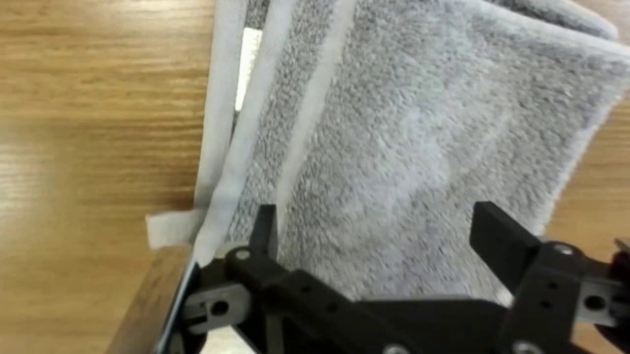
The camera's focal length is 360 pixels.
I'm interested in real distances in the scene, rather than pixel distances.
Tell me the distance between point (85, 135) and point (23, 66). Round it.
Best guess: 4 centimetres.
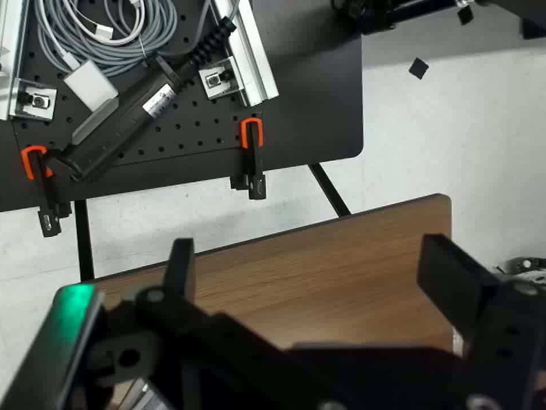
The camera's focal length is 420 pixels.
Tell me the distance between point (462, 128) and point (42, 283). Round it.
Best guess: 143 centimetres.
